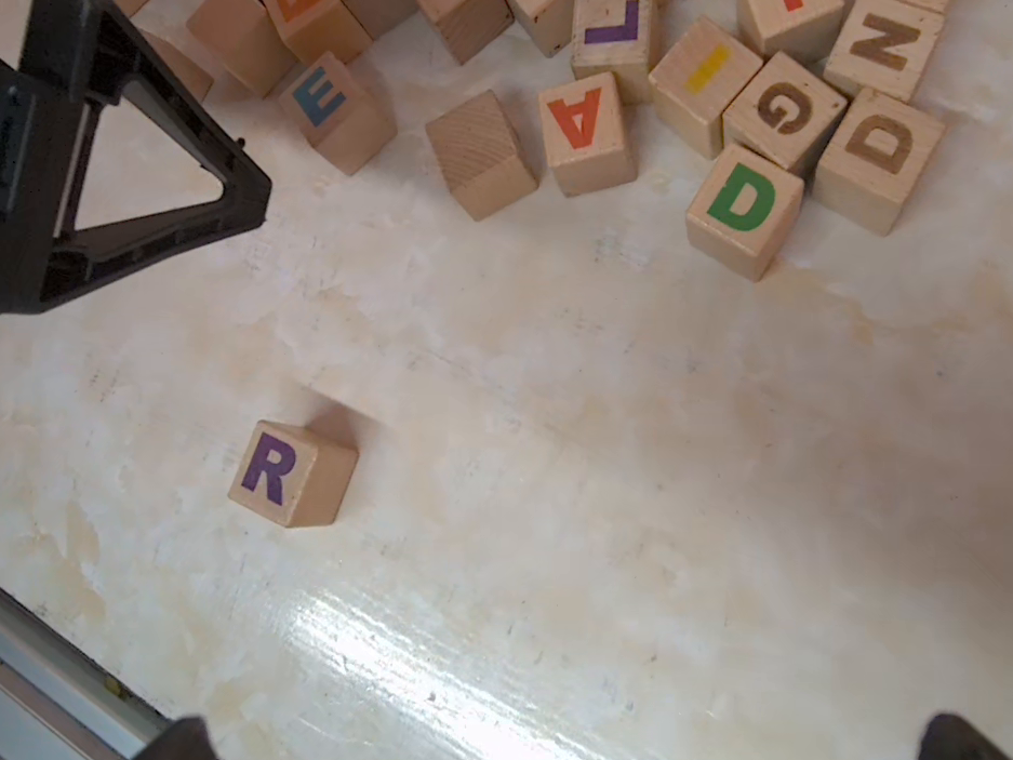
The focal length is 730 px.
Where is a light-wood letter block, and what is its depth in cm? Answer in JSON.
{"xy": [290, 484], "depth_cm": 26.5}
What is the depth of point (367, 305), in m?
0.304
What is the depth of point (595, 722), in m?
0.253
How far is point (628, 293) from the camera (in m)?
0.279
